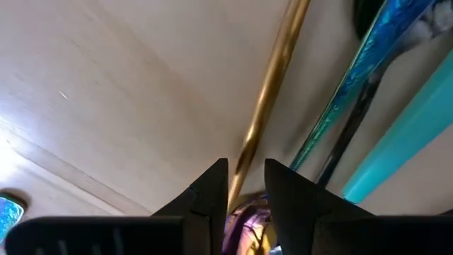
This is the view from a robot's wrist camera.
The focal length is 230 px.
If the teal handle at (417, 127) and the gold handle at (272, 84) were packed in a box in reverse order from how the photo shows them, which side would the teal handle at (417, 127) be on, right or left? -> Left
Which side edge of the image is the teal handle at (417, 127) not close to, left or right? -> Left
